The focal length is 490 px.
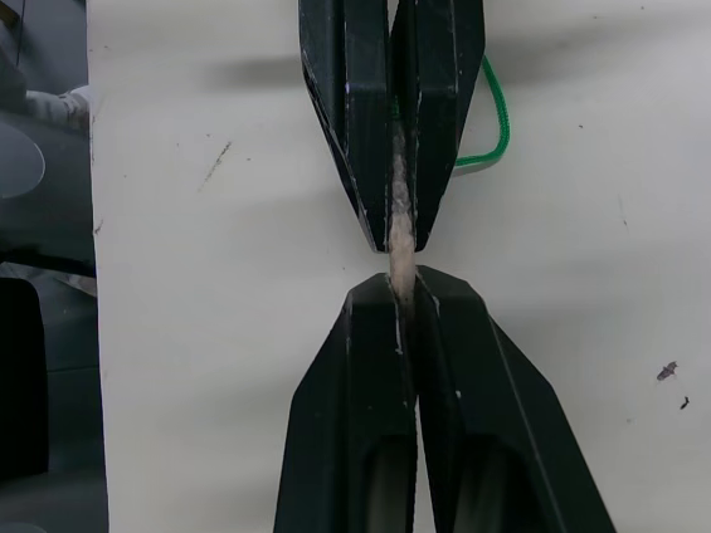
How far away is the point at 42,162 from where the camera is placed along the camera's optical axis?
12.19 inches

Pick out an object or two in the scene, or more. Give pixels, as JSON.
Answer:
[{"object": "green cord", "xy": [503, 130]}]

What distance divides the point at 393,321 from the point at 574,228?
10.8 centimetres

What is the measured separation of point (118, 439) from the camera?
0.462 ft

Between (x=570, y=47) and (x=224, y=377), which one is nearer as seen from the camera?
(x=224, y=377)

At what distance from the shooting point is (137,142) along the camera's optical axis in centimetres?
16.7

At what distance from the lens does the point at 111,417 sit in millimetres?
142

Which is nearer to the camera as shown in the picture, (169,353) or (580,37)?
(169,353)

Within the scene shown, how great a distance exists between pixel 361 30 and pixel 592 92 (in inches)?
4.70

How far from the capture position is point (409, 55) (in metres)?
0.091

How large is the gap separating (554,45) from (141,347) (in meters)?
0.175

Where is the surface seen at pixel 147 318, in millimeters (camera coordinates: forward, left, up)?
(150, 63, -16)

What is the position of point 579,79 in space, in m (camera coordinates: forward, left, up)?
(0.173, -0.080, 0.067)

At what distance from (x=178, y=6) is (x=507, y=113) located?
130mm

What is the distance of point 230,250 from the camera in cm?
15.6

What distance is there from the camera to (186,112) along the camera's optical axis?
170 millimetres

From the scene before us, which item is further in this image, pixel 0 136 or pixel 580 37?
pixel 0 136

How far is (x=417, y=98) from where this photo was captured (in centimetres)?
8.7
